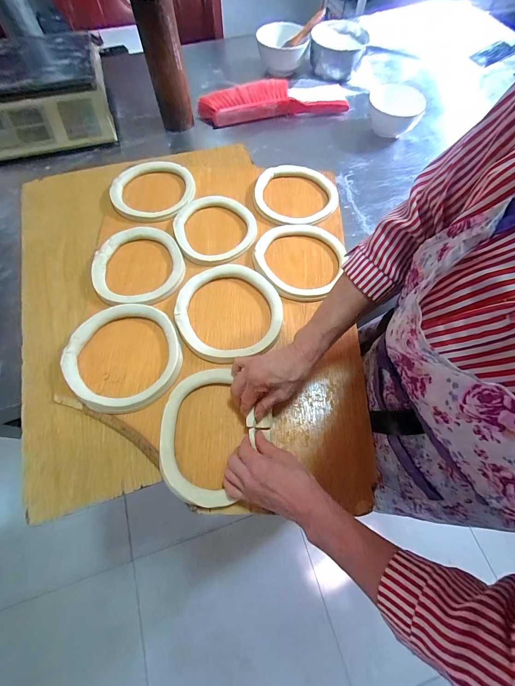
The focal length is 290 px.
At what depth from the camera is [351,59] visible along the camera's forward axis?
84.1 cm

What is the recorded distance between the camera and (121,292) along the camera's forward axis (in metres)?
0.578

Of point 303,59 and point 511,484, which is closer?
point 511,484

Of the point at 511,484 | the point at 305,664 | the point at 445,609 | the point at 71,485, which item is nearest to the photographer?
the point at 511,484

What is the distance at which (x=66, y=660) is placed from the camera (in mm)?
1017

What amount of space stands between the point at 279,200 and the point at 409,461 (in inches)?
22.67

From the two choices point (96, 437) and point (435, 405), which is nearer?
point (435, 405)

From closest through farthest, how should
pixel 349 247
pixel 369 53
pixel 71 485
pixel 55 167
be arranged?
1. pixel 71 485
2. pixel 349 247
3. pixel 55 167
4. pixel 369 53

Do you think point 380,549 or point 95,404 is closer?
point 380,549

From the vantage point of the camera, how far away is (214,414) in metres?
0.461

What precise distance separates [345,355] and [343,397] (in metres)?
0.076

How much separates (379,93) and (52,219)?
1035mm

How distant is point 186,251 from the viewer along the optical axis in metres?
0.577

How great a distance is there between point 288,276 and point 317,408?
0.254m

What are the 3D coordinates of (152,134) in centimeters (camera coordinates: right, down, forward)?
(-27.5, -55.1, 76.6)

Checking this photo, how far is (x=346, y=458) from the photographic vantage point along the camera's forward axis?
0.425 metres

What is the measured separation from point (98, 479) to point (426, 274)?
489 mm

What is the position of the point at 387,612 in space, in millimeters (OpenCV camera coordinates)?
(116, 239, 258)

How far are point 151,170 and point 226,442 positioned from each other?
2.110ft

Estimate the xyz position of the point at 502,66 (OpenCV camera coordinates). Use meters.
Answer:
(0.798, -0.901, 0.929)

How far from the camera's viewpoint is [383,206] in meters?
0.657

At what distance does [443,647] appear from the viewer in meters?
0.222

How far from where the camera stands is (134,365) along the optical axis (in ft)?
1.621
